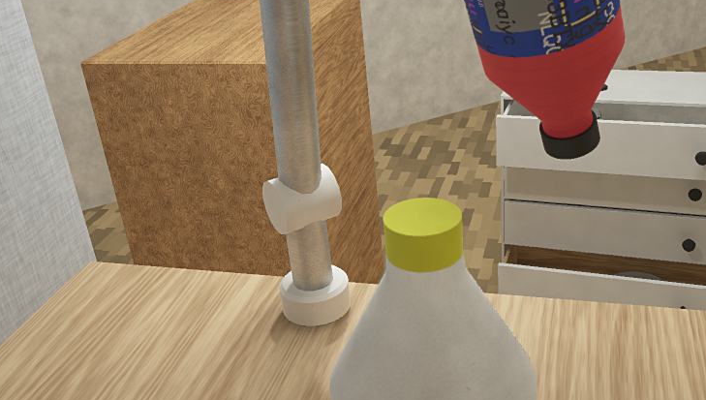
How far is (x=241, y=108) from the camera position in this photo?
1.473 meters

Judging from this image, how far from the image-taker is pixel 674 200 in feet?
5.458

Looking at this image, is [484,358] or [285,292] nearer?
[484,358]

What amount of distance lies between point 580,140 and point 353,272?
63.14 inches

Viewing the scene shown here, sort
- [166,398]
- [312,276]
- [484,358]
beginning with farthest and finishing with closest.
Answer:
1. [312,276]
2. [166,398]
3. [484,358]

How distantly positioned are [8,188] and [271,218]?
0.901ft

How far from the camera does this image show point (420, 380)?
0.961 ft

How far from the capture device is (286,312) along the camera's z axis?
766 millimetres

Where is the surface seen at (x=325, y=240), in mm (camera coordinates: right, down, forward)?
(-26, 39, 741)

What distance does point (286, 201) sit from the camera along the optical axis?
695 mm

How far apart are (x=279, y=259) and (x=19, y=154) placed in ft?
2.815

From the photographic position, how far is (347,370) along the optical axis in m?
0.317

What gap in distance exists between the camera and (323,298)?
744 mm

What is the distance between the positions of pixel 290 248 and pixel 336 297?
6.6cm

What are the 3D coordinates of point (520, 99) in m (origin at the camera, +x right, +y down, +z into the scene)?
(0.082, -0.049, 0.378)

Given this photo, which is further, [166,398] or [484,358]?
[166,398]

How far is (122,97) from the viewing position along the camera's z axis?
60.48 inches

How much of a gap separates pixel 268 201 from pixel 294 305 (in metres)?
0.105

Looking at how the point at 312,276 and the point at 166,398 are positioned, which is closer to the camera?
the point at 166,398

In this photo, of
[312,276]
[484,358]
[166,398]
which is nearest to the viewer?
[484,358]

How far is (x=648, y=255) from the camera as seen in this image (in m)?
1.745

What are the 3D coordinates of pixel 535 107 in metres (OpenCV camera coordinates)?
(0.090, -0.046, 0.382)

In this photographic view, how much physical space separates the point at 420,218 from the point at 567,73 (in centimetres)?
11.4
